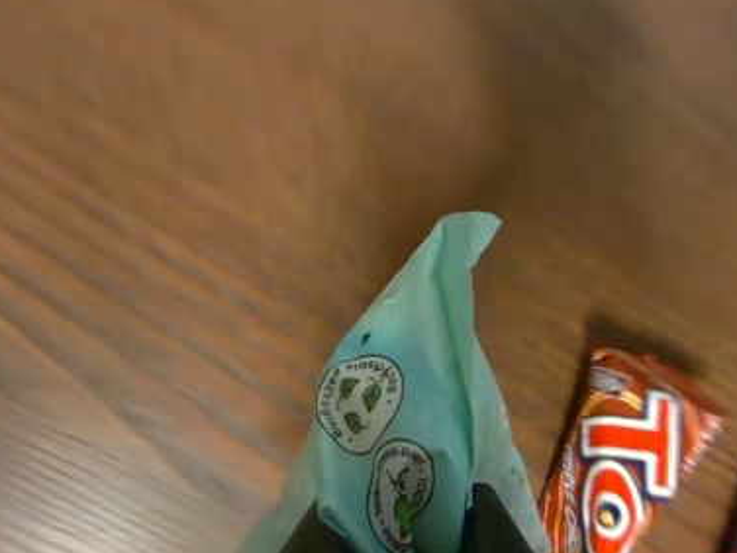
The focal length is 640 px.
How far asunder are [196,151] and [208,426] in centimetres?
9.6

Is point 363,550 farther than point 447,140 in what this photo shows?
No

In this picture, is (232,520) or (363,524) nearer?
(363,524)

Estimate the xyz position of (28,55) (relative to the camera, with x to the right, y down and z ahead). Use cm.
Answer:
(-11.8, -7.6, 22.6)

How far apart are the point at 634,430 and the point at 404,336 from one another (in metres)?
0.137

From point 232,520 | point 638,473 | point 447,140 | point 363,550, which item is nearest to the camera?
point 363,550

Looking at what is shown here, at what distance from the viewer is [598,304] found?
0.237 metres

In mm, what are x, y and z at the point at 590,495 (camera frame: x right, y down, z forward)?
(70, 68, 194)

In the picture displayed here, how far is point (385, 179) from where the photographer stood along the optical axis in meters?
0.234

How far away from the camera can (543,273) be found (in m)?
0.236

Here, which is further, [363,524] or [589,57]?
[589,57]

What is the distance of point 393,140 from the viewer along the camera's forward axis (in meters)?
0.236

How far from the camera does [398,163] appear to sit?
0.235m

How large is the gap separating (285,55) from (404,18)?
48 millimetres

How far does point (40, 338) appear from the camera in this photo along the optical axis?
0.215 metres

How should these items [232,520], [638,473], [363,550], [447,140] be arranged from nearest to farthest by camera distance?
1. [363,550]
2. [638,473]
3. [232,520]
4. [447,140]

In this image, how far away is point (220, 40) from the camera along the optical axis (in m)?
0.234

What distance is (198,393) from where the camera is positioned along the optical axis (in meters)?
0.218

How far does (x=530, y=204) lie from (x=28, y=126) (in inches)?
7.08

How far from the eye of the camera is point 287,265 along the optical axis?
0.743 ft

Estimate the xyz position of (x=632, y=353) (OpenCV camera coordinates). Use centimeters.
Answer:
(10.0, 2.9, 23.6)

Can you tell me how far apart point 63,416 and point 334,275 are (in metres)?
0.102

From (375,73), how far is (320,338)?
0.100m
